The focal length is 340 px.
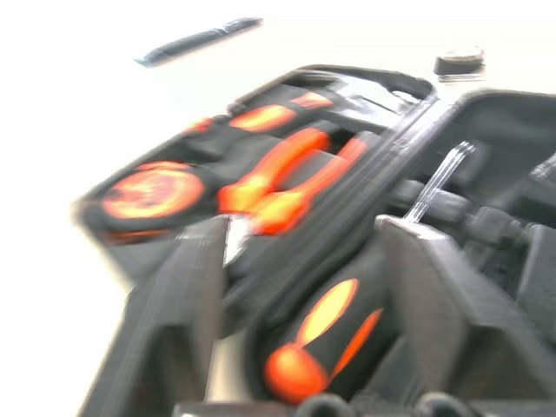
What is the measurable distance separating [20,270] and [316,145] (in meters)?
0.20

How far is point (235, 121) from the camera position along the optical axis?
250mm

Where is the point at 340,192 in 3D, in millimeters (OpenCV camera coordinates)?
(32, -9, 171)

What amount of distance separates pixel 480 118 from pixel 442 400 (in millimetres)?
222

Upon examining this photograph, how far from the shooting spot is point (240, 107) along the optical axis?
26.3 cm

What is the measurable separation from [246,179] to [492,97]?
0.572ft

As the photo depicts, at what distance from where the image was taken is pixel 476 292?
2.73 inches

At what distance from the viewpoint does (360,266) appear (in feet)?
0.47

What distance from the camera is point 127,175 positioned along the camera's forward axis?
217 millimetres

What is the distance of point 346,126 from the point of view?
23.2 cm

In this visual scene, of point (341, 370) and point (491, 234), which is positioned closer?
point (341, 370)

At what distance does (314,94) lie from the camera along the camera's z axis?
0.27m

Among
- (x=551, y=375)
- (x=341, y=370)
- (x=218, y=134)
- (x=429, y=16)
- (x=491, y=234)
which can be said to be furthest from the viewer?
(x=429, y=16)

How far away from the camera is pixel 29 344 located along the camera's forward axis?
169mm

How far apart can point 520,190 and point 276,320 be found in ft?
0.45

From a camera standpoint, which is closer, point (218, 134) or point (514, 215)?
point (514, 215)

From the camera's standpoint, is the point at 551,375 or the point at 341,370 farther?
the point at 341,370

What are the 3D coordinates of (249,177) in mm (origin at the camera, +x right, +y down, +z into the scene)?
(-16, -19, 199)

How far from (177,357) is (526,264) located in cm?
13.2

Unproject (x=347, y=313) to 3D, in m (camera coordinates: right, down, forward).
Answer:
(0.026, 0.039, 0.127)

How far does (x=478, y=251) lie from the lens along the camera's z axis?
0.14 m

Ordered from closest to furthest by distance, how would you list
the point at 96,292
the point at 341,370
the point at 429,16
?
the point at 341,370 → the point at 96,292 → the point at 429,16

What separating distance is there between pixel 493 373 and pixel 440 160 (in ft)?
0.48
